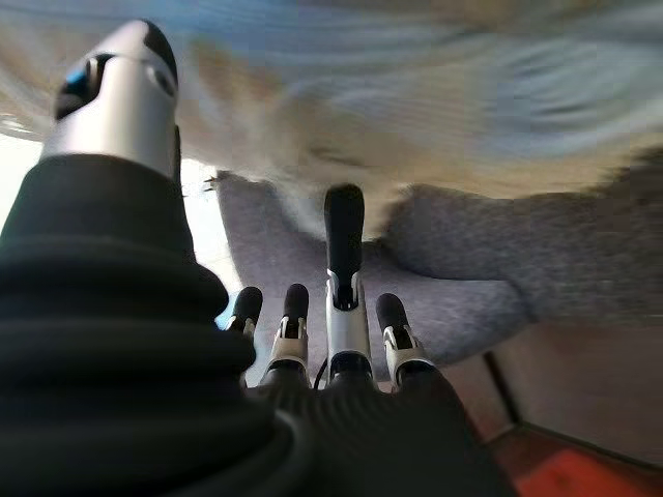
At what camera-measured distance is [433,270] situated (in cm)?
52.3

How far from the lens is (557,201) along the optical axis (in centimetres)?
32.3

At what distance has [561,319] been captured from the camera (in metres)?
0.359

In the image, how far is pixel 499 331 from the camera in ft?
1.304

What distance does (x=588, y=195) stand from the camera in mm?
295
